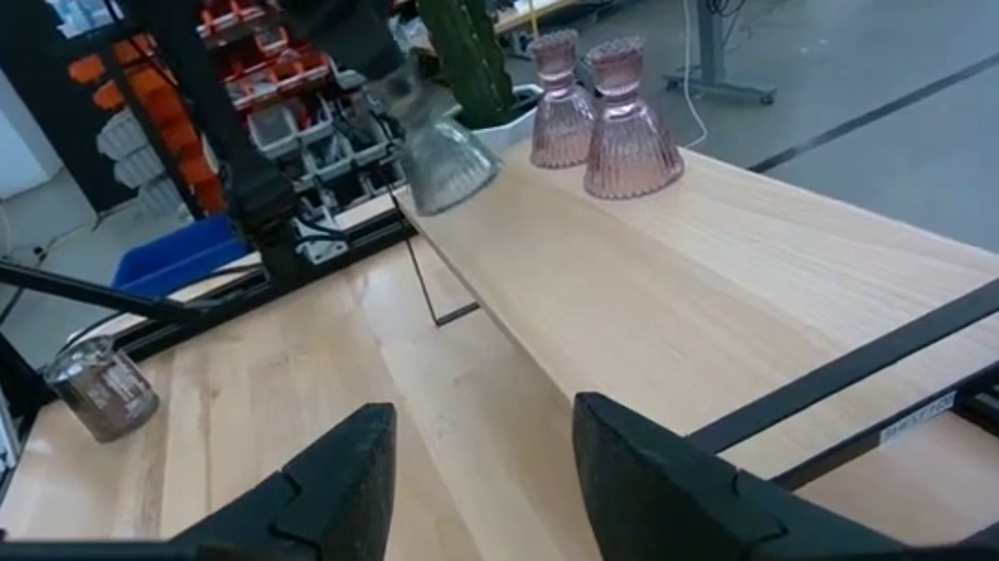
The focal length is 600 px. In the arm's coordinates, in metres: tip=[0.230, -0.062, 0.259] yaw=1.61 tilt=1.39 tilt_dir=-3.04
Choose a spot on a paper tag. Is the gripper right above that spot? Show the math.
Paper tag: pixel (944, 403)
Spot straight below the gripper: below the picture
Offset right in the picture ≈ 0.152 m
Offset up in the picture ≈ 0.090 m
Picture right, in the arm's axes = (cos(yaw), sin(yaw)) = (cos(1.61), sin(1.61)) = (-0.039, 0.999)
Picture up, in the arm's axes = (-sin(yaw), cos(yaw)) = (-0.999, -0.039)
Move = offset right · picture right + offset up · picture up = 0.152 · (-0.039, 0.999) + 0.090 · (-0.999, -0.039) = (-0.096, 0.148) m
Target = tip + move = (0.230, -0.062) + (-0.096, 0.148) = (0.134, 0.086) m
Distance to move = √((-0.096)² + 0.148²) = 0.176 m
Lined up (within 0.02 m)? 0.176 ≥ 0.02, so no
